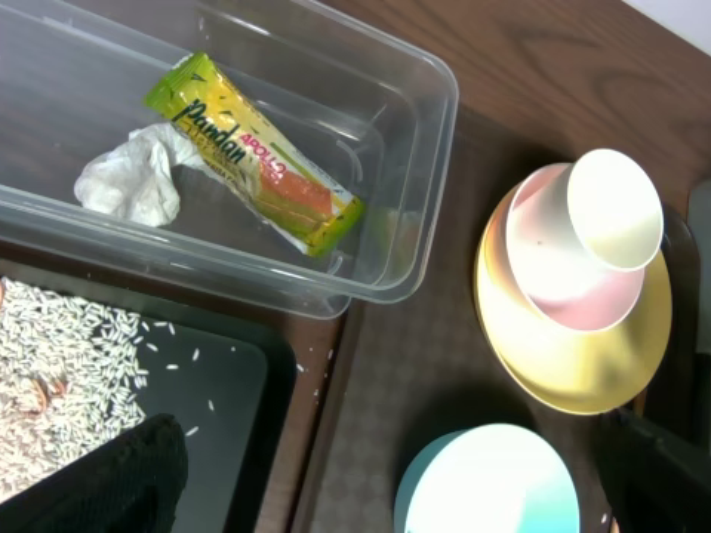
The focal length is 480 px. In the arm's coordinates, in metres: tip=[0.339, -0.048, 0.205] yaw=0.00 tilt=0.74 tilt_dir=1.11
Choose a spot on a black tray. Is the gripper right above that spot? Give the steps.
Black tray: pixel (240, 376)
Going straight down, the gripper lands at: (250, 385)
Error right in the image ≈ -0.005 m
Error up in the image ≈ 0.005 m
Image right, in the arm's axes = (cos(yaw), sin(yaw)) = (cos(0.00), sin(0.00)) = (1.000, 0.000)
Image up, in the arm's axes = (-sin(yaw), cos(yaw)) = (0.000, 1.000)
Move = error right * image right + error up * image up = -0.005 * (1.000, 0.000) + 0.005 * (0.000, 1.000) = (-0.005, 0.005) m
Target = tip + move = (0.339, -0.048) + (-0.005, 0.005) = (0.334, -0.043) m
Length of the move = sqrt((-0.005)^2 + 0.005^2) = 0.007 m
Lined up (within 0.02 m)? 0.007 < 0.02, so yes
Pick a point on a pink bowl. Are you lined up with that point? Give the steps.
Pink bowl: pixel (585, 295)
Going straight down, the gripper lands at: (250, 385)
Error right in the image ≈ 0.238 m
Error up in the image ≈ 0.065 m
Image right, in the arm's axes = (cos(yaw), sin(yaw)) = (cos(0.00), sin(0.00)) = (1.000, 0.000)
Image up, in the arm's axes = (-sin(yaw), cos(yaw)) = (0.000, 1.000)
Move = error right * image right + error up * image up = 0.238 * (1.000, 0.000) + 0.065 * (0.000, 1.000) = (0.238, 0.065) m
Target = tip + move = (0.339, -0.048) + (0.238, 0.065) = (0.577, 0.017) m
Length of the move = sqrt(0.238^2 + 0.065^2) = 0.247 m
Lined up (within 0.02 m)? 0.247 >= 0.02, so no
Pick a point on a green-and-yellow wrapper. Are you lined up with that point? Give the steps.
Green-and-yellow wrapper: pixel (286, 190)
Going straight down, the gripper lands at: (250, 385)
Error right in the image ≈ 0.013 m
Error up in the image ≈ 0.118 m
Image right, in the arm's axes = (cos(yaw), sin(yaw)) = (cos(0.00), sin(0.00)) = (1.000, 0.000)
Image up, in the arm's axes = (-sin(yaw), cos(yaw)) = (0.000, 1.000)
Move = error right * image right + error up * image up = 0.013 * (1.000, 0.000) + 0.118 * (0.000, 1.000) = (0.013, 0.118) m
Target = tip + move = (0.339, -0.048) + (0.013, 0.118) = (0.352, 0.070) m
Length of the move = sqrt(0.013^2 + 0.118^2) = 0.119 m
Lined up (within 0.02 m)? 0.119 >= 0.02, so no
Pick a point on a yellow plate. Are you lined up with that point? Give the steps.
Yellow plate: pixel (582, 370)
Going straight down, the gripper lands at: (250, 385)
Error right in the image ≈ 0.249 m
Error up in the image ≈ 0.008 m
Image right, in the arm's axes = (cos(yaw), sin(yaw)) = (cos(0.00), sin(0.00)) = (1.000, 0.000)
Image up, in the arm's axes = (-sin(yaw), cos(yaw)) = (0.000, 1.000)
Move = error right * image right + error up * image up = 0.249 * (1.000, 0.000) + 0.008 * (0.000, 1.000) = (0.249, 0.008) m
Target = tip + move = (0.339, -0.048) + (0.249, 0.008) = (0.588, -0.040) m
Length of the move = sqrt(0.249^2 + 0.008^2) = 0.249 m
Lined up (within 0.02 m)? 0.249 >= 0.02, so no
